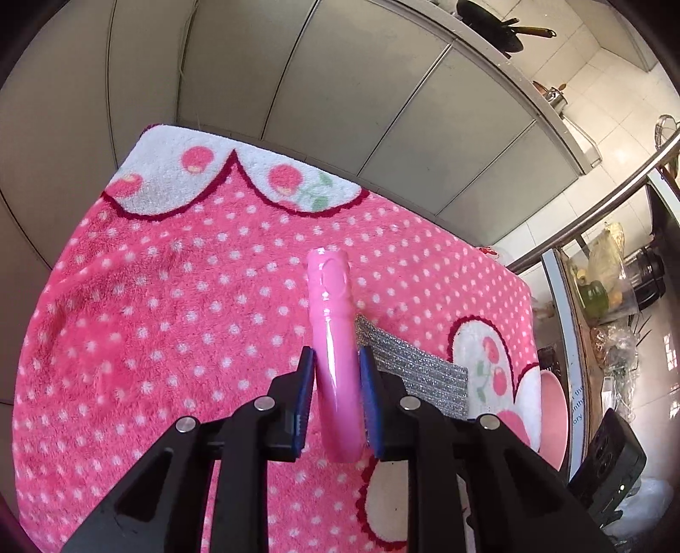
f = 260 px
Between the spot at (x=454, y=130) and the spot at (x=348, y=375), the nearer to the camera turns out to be the spot at (x=348, y=375).
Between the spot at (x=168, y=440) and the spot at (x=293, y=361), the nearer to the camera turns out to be the spot at (x=168, y=440).
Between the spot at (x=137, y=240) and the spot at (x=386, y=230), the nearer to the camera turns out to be the spot at (x=137, y=240).
